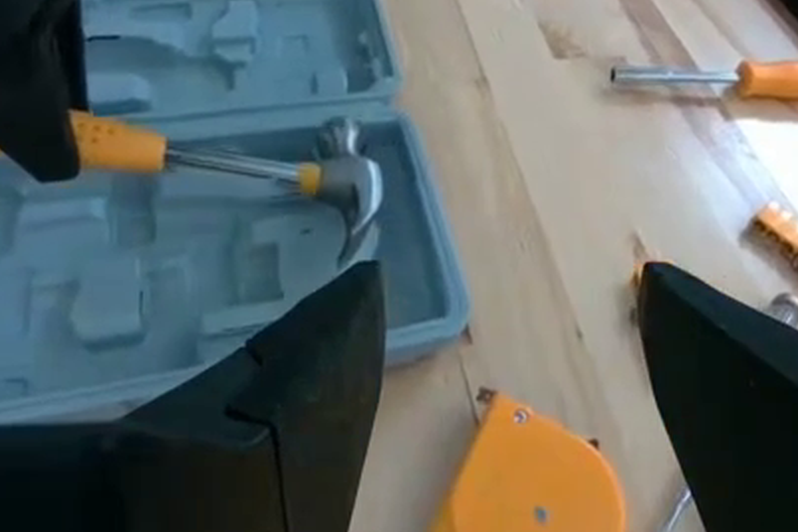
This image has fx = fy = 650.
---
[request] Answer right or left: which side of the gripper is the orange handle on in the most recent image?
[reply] right
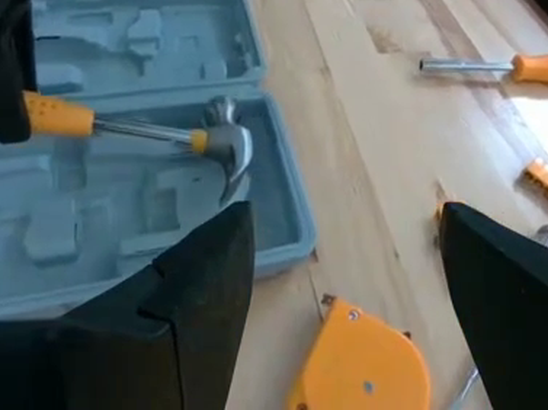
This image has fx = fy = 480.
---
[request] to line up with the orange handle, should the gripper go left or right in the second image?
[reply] right
